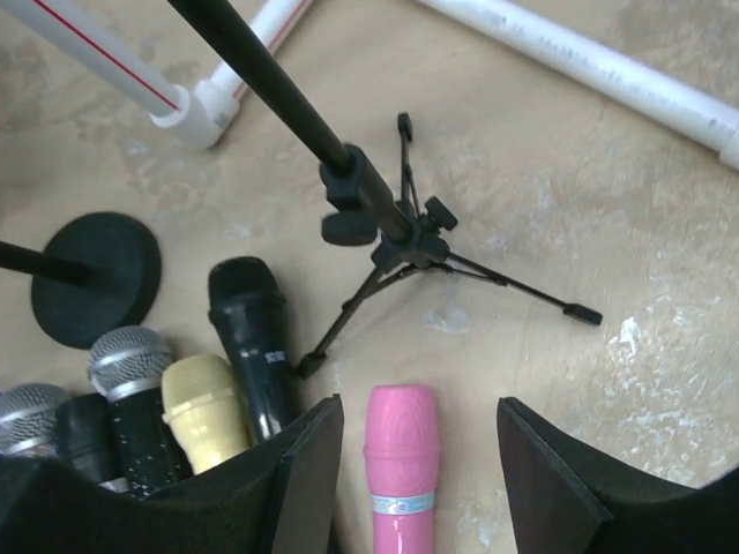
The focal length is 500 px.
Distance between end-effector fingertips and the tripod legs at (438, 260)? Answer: around 6.0 inches
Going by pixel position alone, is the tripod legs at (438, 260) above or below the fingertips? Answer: above
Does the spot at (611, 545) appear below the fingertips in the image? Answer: yes
